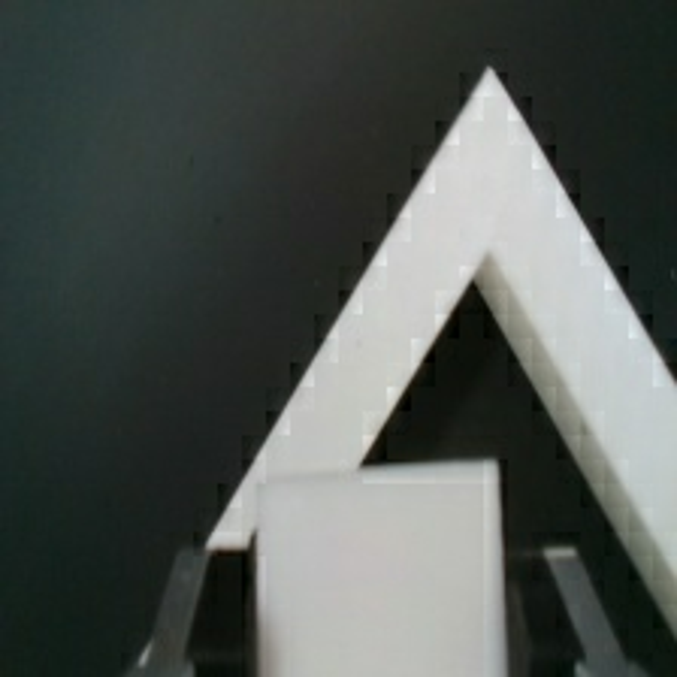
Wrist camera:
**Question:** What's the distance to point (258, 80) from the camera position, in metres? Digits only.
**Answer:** 0.163

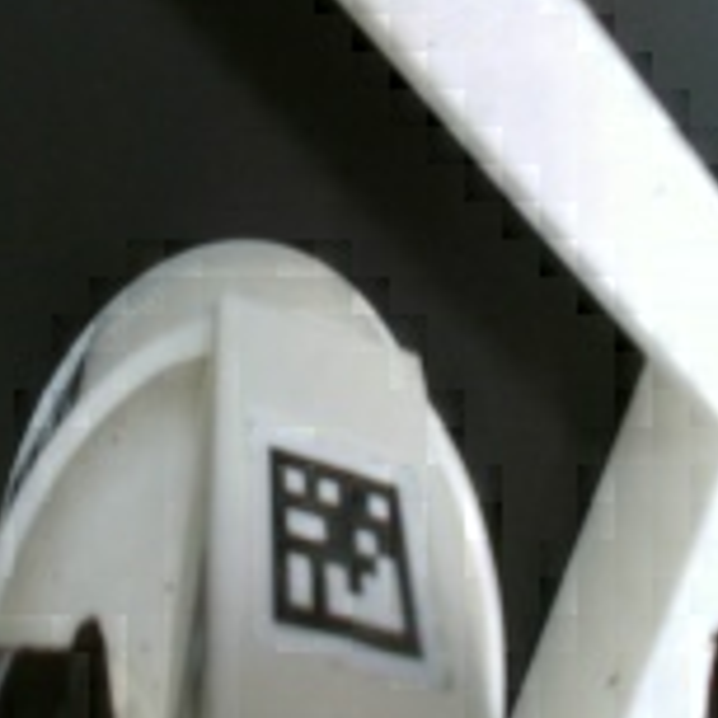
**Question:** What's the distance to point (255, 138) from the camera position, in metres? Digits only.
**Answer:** 0.148

